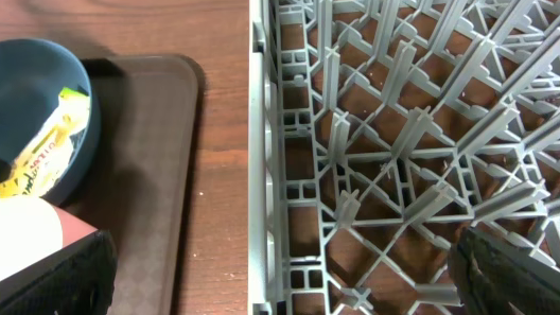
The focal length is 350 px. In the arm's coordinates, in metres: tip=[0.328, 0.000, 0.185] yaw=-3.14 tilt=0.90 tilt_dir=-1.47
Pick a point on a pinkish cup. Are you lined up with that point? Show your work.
Pinkish cup: at (5, 251)
Going straight down, the gripper lands at: (306, 287)
Error right in the picture ≈ -0.184 m
Error up in the picture ≈ 0.015 m
Picture right, in the arm's axes = (cos(yaw), sin(yaw)) = (cos(-3.14), sin(-3.14)) = (-1.000, -0.002)
Picture up, in the arm's axes = (-sin(yaw), cos(yaw)) = (0.002, -1.000)
Move = error right × picture right + error up × picture up = -0.184 × (-1.000, -0.002) + 0.015 × (0.002, -1.000) = (0.184, -0.015) m
Goal = tip + move = (0.328, 0.000) + (0.184, -0.015) = (0.512, -0.015) m
Distance to move = √(0.184² + (-0.015)²) = 0.185 m
Lined up (within 0.02 m)? 0.185 ≥ 0.02, so no
